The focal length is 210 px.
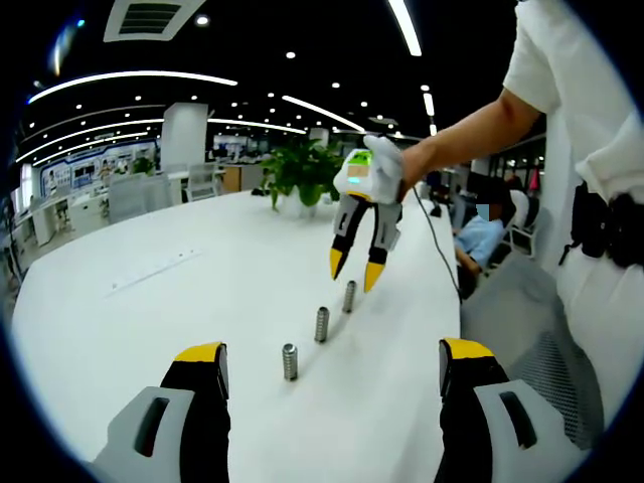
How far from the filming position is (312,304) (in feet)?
1.164

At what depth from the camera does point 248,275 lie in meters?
0.413

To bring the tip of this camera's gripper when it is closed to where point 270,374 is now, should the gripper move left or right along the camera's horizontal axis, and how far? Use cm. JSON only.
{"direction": "left", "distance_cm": 7.6}

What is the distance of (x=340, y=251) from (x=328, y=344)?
137 mm

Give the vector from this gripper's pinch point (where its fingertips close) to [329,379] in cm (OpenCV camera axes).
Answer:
(-0.4, 10.4, 10.5)

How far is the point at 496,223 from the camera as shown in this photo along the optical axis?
0.906 meters

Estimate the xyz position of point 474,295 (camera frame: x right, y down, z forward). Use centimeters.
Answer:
(29.1, 10.2, 35.1)

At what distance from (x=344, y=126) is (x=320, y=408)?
21.648 feet

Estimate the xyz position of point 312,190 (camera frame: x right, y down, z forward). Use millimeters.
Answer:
(-61, -185, 712)

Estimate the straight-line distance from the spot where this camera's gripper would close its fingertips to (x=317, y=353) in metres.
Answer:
0.169

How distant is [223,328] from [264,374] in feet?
0.335

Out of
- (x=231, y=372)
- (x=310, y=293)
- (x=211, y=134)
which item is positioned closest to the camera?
(x=231, y=372)

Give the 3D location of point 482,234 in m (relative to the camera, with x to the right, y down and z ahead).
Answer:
(0.823, -0.054, 0.941)

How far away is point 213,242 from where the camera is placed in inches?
21.13

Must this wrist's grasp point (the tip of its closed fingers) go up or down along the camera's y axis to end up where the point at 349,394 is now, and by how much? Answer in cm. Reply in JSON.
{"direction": "down", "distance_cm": 11.5}

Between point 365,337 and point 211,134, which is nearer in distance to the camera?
point 365,337

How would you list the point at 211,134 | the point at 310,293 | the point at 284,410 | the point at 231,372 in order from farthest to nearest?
1. the point at 211,134
2. the point at 310,293
3. the point at 231,372
4. the point at 284,410

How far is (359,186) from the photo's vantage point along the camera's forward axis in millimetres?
230

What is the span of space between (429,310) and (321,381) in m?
0.245

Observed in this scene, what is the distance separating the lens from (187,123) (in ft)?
12.992

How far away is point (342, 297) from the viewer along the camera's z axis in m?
0.383

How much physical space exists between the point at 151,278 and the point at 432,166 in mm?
579

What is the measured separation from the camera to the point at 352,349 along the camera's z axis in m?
0.270

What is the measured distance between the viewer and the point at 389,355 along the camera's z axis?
26.0cm

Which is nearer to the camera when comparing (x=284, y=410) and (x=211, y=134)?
(x=284, y=410)

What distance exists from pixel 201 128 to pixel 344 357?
636.1 cm

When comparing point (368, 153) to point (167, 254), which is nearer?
point (368, 153)
